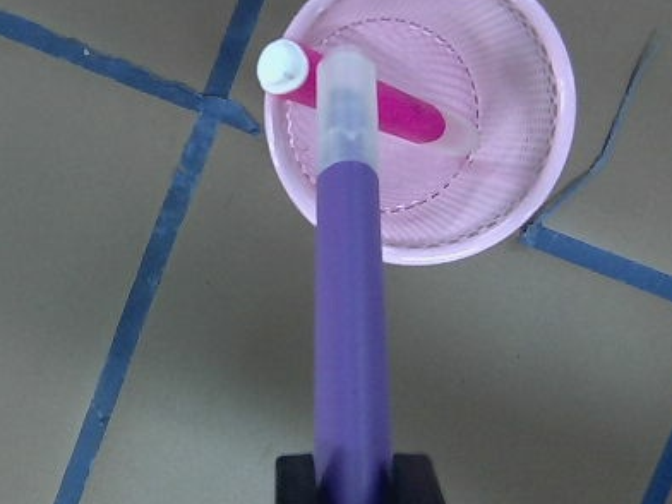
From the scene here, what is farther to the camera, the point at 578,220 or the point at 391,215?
the point at 578,220

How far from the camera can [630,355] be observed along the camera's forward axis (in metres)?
0.34

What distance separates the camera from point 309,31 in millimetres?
236

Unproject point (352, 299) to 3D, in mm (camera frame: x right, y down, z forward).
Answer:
(3, 10, 167)

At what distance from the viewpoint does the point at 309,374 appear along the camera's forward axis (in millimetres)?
328

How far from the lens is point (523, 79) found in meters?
0.24

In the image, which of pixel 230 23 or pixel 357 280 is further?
pixel 230 23

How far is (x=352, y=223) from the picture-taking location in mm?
176

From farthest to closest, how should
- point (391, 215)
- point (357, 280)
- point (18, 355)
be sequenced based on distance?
point (18, 355) → point (391, 215) → point (357, 280)

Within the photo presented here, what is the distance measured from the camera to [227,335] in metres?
0.32

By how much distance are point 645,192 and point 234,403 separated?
18.8cm

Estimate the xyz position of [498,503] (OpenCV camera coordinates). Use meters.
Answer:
(0.068, 0.106, 0.344)

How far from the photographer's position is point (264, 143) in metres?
0.31

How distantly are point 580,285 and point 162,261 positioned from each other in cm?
17.0

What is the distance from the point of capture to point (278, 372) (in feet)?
1.07

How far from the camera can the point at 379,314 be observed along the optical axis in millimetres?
169

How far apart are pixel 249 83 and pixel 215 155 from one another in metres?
0.03

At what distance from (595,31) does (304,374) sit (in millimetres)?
179

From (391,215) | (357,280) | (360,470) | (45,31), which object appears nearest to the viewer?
(360,470)

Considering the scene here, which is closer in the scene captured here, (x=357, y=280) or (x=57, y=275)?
(x=357, y=280)

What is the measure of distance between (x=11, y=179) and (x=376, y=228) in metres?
0.19

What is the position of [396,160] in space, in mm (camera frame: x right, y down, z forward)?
(22, -33, 285)
